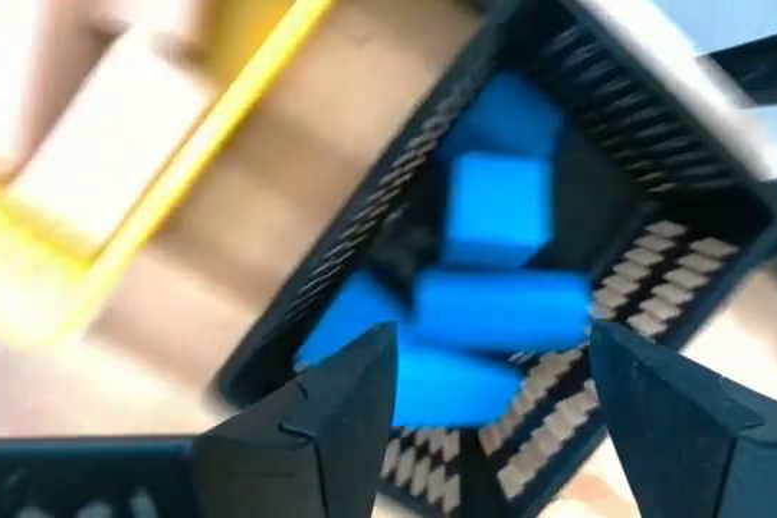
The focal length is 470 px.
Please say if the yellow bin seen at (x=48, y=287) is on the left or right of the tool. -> Left
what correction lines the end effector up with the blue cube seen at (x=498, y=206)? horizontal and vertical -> Right by 0.4 cm; up by 2.0 cm
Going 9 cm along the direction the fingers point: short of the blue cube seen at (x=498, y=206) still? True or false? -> False
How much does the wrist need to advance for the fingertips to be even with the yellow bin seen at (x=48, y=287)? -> 1.6 cm
